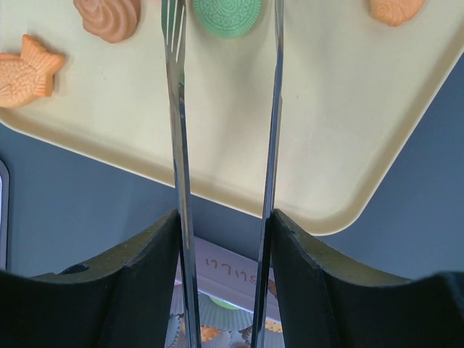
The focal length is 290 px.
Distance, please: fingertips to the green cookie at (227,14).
About 12.8 cm from the green cookie at (227,14).
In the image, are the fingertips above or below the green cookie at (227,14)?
The fingertips appear below the green cookie at (227,14) in the image.
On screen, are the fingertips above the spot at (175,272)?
Yes.
